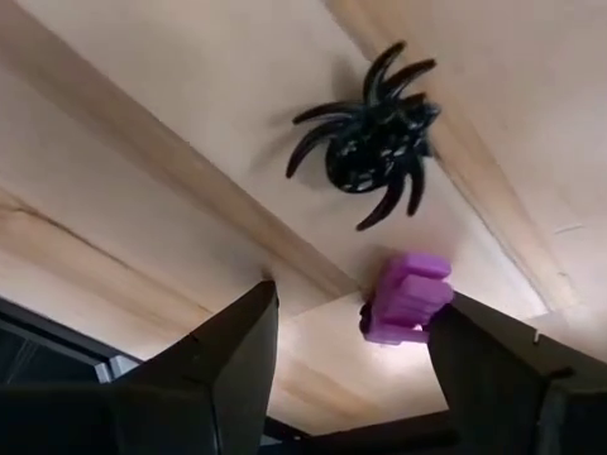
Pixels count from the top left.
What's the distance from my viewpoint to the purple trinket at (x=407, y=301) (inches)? 3.6 in
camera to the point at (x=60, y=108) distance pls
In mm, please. 68 mm
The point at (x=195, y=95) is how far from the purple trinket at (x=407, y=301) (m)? 0.062 m
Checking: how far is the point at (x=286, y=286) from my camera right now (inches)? 4.1 in
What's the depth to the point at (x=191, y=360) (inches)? 2.5 in
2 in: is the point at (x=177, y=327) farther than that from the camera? yes
